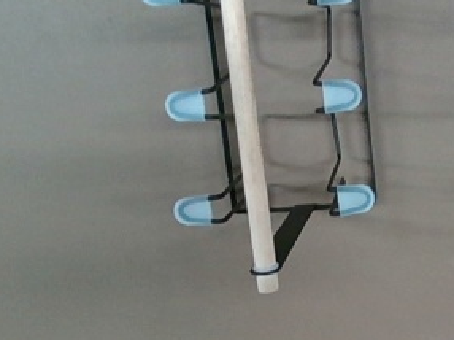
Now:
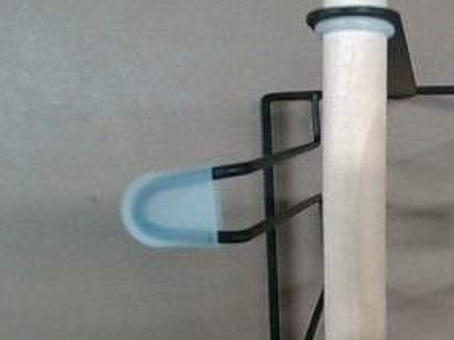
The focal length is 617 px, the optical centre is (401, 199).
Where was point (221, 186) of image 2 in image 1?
[183, 7]
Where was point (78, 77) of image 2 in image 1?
out of view
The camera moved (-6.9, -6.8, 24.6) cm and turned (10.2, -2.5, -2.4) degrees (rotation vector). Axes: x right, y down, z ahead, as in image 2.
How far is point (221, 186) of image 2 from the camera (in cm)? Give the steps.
Same point in image 1: (183, 7)
Lens distortion: small
With the camera's turn undone = (183, 7) rotated by (-10.2, 2.5, 2.4) degrees = (226, 116)
Shift in y = 116 - 186 = -70 px
Pixels from centre = 116 - 199 = -83 px
Depth = (focal length * move down - pixels from centre * move ahead) / shift = (617 * (-6.8) - (-83) * 24.6) / (-70) = (-4195.6 - (-2041.8)) / (-70) = -2153.8 / (-70) = 30.8 cm
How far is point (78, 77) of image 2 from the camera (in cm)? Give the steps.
Same point in image 1: out of view, so can't triangulate
Estimated depth ≈ 30.8 cm
